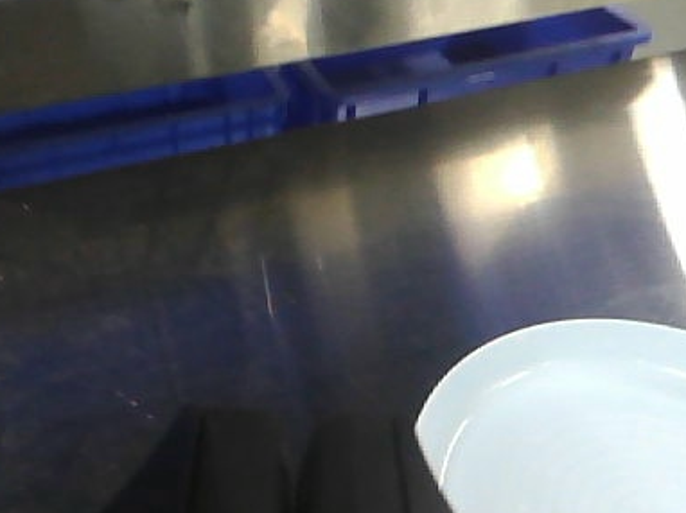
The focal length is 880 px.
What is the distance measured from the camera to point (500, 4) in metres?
0.546

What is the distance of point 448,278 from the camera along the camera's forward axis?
0.439 m

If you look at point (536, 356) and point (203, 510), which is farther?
point (536, 356)

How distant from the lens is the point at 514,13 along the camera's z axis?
55.6cm

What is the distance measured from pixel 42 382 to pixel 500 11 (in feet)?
1.152

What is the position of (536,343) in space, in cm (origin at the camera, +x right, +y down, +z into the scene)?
(8.3, 3.8, 39.3)

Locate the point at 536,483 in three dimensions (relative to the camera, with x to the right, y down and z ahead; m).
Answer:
(0.073, 0.087, 0.344)

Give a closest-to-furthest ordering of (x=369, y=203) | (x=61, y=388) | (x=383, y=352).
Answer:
(x=61, y=388), (x=383, y=352), (x=369, y=203)

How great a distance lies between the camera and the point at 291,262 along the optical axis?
43.8 centimetres

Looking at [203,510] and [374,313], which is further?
[374,313]

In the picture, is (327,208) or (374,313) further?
(327,208)

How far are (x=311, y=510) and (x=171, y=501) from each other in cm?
1.4

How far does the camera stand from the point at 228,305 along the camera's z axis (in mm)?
411

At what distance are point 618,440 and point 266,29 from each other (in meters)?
0.275

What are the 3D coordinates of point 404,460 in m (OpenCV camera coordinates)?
(0.007, 0.023, 0.099)

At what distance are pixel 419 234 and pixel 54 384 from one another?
0.658ft

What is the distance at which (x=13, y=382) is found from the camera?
1.199 ft

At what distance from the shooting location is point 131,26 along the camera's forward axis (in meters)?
0.443

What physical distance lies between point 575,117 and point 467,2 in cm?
10.0

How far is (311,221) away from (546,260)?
12.1 centimetres

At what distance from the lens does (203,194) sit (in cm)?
47.4

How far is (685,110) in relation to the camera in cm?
58.0

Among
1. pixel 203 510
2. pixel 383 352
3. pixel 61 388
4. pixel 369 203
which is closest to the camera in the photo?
pixel 203 510
